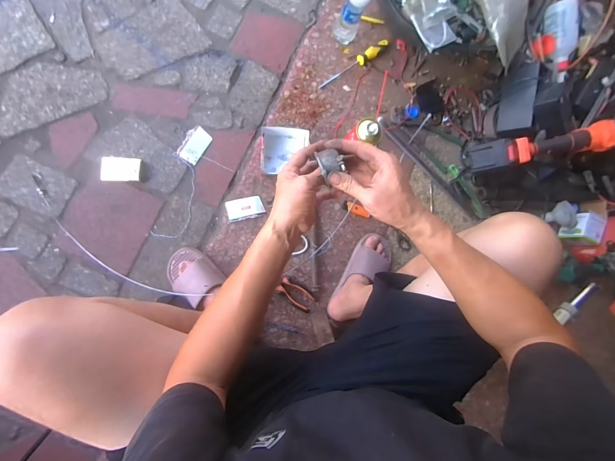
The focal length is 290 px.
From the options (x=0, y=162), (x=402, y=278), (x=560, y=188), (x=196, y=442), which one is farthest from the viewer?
(x=560, y=188)

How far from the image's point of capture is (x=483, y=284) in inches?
14.01

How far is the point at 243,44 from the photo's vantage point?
0.79 m

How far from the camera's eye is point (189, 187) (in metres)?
0.75

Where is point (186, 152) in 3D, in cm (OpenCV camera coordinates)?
(-31.5, -20.4, 75.4)

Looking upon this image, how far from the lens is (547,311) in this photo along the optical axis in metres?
0.35

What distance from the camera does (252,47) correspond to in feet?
2.58

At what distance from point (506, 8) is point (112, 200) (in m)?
1.08

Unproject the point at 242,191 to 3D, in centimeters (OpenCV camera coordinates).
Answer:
(-17.1, -10.3, 76.2)

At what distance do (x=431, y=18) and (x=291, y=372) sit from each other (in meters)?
0.83

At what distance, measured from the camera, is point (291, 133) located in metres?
0.76

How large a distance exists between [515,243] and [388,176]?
0.705 ft

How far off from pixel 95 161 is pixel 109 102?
0.512 ft

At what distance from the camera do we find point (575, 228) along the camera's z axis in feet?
2.84

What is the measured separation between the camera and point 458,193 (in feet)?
2.74

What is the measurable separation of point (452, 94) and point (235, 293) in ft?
2.85

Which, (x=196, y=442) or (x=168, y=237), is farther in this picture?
(x=168, y=237)

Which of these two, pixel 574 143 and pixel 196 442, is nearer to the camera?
pixel 196 442

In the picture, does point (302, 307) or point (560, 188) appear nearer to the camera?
point (302, 307)

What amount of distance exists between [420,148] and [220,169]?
566 millimetres

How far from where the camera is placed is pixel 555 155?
2.800ft

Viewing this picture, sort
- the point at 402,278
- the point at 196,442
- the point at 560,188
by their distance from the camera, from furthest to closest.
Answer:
1. the point at 560,188
2. the point at 402,278
3. the point at 196,442

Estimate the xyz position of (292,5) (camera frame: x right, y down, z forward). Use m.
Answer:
(-0.042, -0.628, 0.807)
